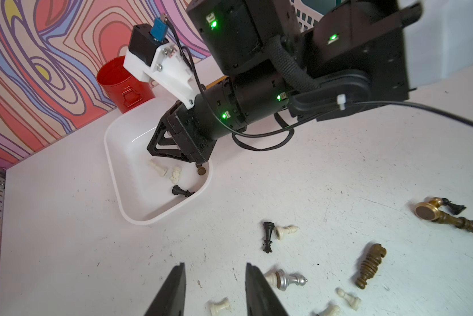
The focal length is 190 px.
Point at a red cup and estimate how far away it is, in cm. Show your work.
Pixel: (129, 92)
Edges: (106, 63), (140, 104)
Apparent size = √((140 − 106)² + (104 − 63)²) = 53 px
True size ≈ 11.4 cm
Distance from the camera = focal length × true size / apparent size = 190 × 11.4 / 53 = 40.9 cm
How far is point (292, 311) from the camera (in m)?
0.256
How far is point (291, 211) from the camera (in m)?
0.317
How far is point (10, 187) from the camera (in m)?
0.457
